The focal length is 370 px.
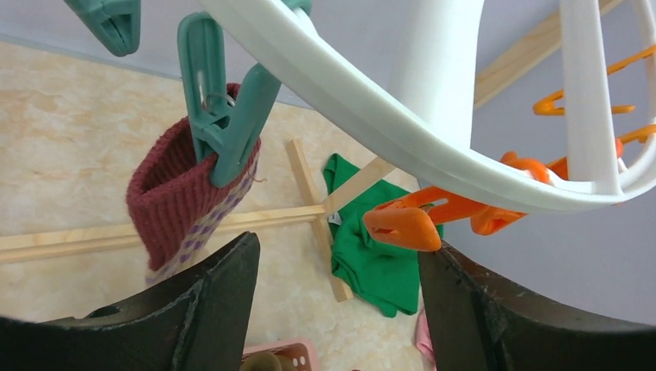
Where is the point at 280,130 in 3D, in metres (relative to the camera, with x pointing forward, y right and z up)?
(0.651, -0.083, 0.095)

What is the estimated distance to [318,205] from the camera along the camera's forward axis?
1.846 feet

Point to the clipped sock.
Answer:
(173, 194)

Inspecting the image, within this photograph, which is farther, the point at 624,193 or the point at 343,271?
the point at 343,271

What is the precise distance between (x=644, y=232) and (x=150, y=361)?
2.227 feet

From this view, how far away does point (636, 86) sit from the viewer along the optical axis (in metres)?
0.554

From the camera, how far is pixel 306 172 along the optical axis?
60.5 cm

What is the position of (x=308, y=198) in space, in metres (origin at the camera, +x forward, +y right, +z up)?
(0.596, -0.031, -0.021)

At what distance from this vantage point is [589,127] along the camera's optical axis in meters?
0.133

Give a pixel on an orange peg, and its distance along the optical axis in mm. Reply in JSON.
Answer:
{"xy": [406, 223], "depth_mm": 125}

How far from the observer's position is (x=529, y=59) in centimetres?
31.8

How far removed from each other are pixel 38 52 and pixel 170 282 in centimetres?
55.2

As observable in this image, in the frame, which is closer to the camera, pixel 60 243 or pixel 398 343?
pixel 60 243

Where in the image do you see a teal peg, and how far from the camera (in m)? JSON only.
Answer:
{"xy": [220, 108], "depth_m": 0.133}

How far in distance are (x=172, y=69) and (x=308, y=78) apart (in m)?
0.574

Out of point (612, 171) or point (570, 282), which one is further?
point (570, 282)

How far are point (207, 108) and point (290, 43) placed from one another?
63 millimetres

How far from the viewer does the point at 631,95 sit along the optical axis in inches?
21.97

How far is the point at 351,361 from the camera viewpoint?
0.513 meters

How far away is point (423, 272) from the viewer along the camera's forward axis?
0.449ft
